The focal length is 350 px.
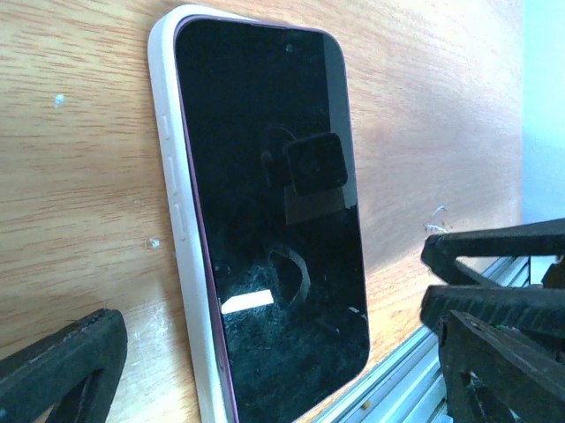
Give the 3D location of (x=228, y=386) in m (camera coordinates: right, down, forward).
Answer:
(-0.017, 0.059, 0.114)

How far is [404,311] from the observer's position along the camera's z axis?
0.785 feet

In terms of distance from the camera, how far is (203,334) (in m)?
0.111

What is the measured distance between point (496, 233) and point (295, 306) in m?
0.098

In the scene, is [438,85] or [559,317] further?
[438,85]

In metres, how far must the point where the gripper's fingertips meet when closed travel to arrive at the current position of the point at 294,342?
0.040

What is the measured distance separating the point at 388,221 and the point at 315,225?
0.328 ft

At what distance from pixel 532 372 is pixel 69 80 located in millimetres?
122

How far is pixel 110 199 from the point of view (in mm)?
97

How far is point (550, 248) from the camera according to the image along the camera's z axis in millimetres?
145

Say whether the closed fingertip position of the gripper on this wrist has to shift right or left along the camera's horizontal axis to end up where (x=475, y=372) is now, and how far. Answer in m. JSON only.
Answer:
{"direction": "right", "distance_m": 0.043}

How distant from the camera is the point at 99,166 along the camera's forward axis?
0.095 meters

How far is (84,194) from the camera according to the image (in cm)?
9.2

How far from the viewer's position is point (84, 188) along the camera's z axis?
0.092 meters

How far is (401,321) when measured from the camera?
23.5 centimetres

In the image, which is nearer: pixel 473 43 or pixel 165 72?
pixel 165 72

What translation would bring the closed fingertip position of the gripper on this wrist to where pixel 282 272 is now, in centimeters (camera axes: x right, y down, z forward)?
(0.0, -1.1, 3.1)

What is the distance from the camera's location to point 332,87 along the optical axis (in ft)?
0.448

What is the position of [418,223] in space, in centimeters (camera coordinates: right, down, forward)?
(10.2, 1.1, 25.2)

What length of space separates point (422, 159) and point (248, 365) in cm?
20.0

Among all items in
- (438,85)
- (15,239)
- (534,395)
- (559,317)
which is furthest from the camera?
(438,85)

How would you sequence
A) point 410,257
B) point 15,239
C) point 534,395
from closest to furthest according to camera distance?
point 534,395, point 15,239, point 410,257

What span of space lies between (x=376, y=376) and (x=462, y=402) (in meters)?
0.144

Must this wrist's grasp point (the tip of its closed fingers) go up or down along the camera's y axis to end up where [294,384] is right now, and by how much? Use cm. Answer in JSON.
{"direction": "down", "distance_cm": 3.4}

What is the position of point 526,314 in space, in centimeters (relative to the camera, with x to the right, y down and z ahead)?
(7.8, 3.3, 10.8)

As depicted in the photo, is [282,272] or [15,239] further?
[282,272]
